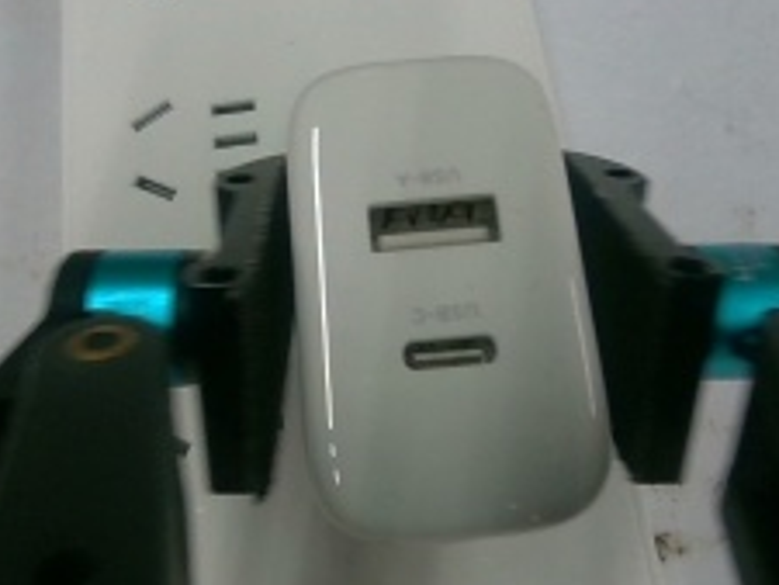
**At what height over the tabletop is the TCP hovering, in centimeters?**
Approx. 3.7 centimeters.

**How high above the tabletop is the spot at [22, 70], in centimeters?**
Approx. 0.0 centimeters.

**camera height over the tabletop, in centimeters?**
Approx. 14.6 centimeters.

